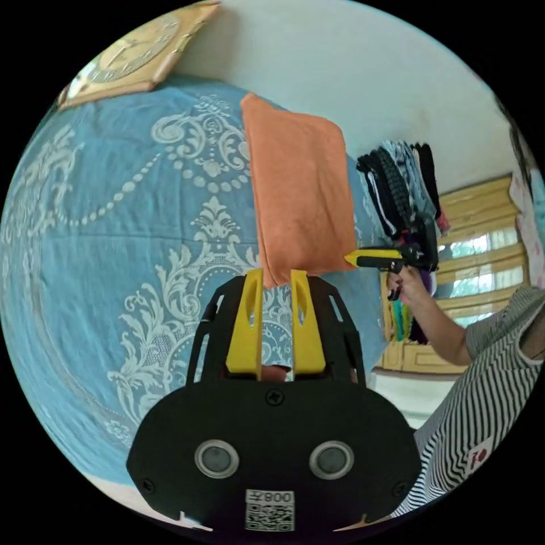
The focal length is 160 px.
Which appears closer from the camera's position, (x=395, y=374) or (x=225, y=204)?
(x=225, y=204)

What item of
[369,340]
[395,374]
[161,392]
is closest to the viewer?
[161,392]

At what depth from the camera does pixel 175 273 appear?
251mm

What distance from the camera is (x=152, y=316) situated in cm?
21.7

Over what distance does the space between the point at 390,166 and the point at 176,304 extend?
127.9 cm

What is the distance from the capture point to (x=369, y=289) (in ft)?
2.312

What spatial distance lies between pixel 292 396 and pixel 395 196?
3.787 feet

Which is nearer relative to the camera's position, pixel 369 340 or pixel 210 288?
pixel 210 288

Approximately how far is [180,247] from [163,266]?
48 mm

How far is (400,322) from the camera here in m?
0.735

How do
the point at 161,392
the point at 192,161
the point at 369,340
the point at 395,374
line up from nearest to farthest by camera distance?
the point at 161,392 → the point at 192,161 → the point at 369,340 → the point at 395,374

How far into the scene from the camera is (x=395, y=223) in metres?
0.826

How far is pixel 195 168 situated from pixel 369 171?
44.65 inches

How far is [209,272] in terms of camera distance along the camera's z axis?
29.0 cm

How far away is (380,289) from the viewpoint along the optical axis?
790 mm

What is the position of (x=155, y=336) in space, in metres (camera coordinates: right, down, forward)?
(-0.207, 0.101, 0.213)

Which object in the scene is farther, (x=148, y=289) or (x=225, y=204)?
(x=225, y=204)

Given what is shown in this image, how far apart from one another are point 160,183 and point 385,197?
1.155 m

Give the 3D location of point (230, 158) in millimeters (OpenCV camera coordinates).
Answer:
(-122, -320, 345)

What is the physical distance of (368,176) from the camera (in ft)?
2.873

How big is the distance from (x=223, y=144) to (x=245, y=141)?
0.282ft

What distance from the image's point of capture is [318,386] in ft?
0.164

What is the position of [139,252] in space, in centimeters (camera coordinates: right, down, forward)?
(-23.8, -4.5, 21.4)
